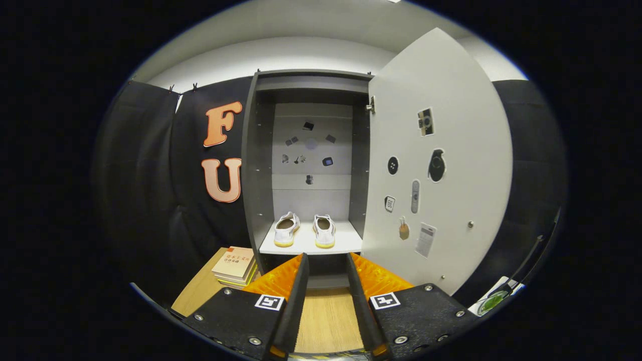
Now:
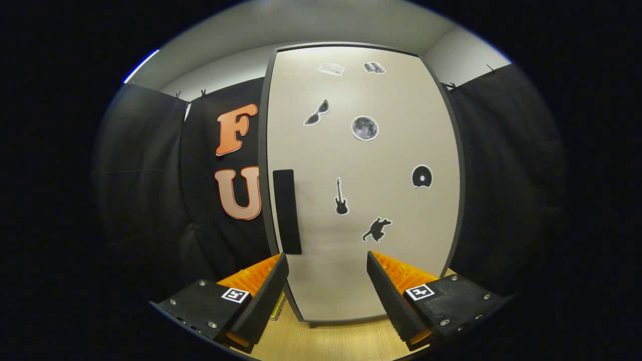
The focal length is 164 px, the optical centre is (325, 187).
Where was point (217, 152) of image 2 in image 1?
[205, 144]
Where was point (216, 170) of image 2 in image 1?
[203, 159]
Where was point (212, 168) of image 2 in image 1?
[200, 157]
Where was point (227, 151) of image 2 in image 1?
[214, 143]
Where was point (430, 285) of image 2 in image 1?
on the gripper
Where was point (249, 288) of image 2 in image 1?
on the gripper
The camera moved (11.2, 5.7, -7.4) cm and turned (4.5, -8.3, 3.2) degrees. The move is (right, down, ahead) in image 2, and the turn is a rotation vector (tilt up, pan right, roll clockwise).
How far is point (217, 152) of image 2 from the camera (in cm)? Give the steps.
In image 1: (205, 144)
Lens distortion: too large to triangulate
Estimated depth ~ 77.8 cm
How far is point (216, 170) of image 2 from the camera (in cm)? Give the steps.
In image 1: (203, 159)
Lens distortion: too large to triangulate
Estimated depth ~ 79.2 cm
